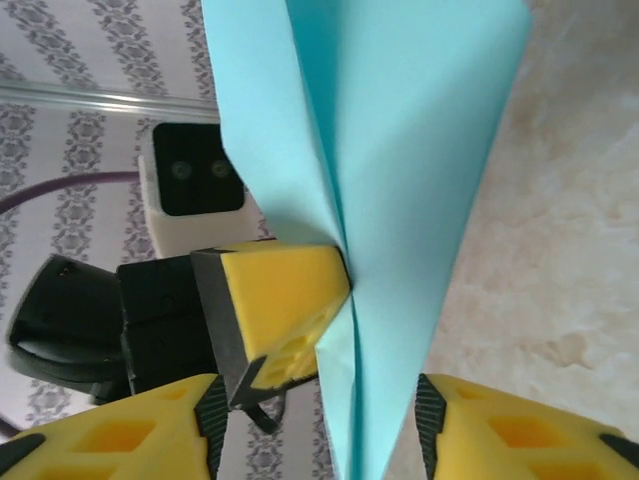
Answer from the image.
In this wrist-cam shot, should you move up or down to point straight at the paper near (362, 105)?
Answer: up
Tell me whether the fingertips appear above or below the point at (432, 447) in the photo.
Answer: Above.
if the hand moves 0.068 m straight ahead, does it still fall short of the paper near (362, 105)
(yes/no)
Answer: No.
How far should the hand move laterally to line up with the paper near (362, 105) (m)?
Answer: right: 0.010
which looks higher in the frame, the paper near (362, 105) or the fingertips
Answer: The paper near (362, 105).
